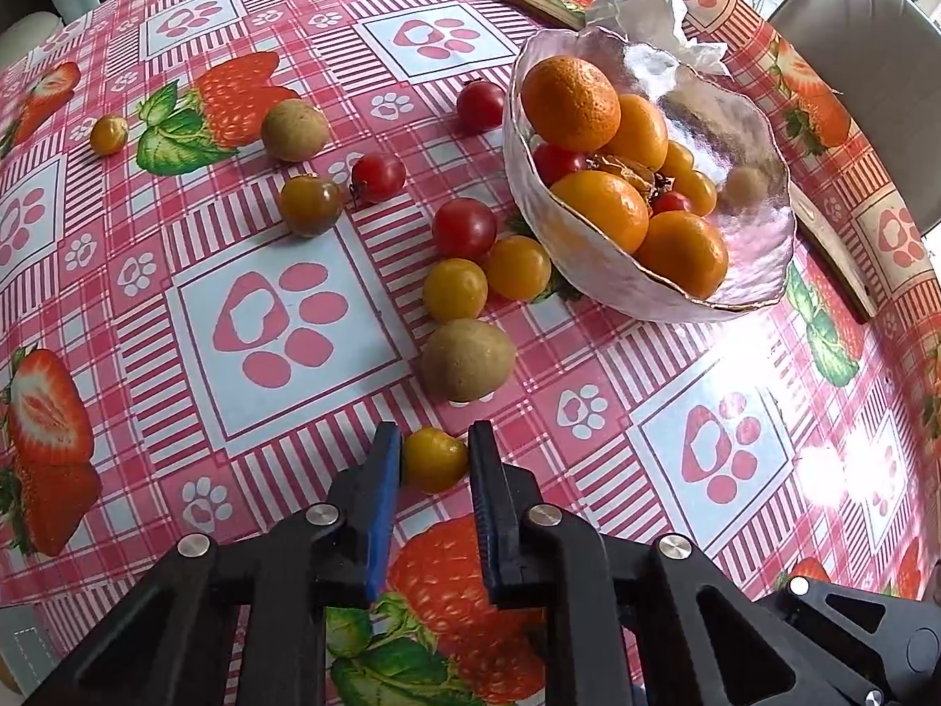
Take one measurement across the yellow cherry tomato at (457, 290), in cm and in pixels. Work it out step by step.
Real size ≈ 2.0 cm
Edge pixels: (423, 290), (487, 290)
Size in pixels = 487 − 423 = 64 px
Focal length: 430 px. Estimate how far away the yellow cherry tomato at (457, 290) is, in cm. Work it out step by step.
Depth = focal length × real size / size in pixels = 430 × 2.0 / 64 = 13.4 cm
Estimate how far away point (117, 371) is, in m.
0.127
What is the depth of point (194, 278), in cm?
14.2
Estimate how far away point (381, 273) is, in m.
0.149
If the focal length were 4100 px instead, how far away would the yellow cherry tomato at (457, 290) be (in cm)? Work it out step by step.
Depth = focal length × real size / size in pixels = 4100 × 2.0 / 64 = 128.1 cm
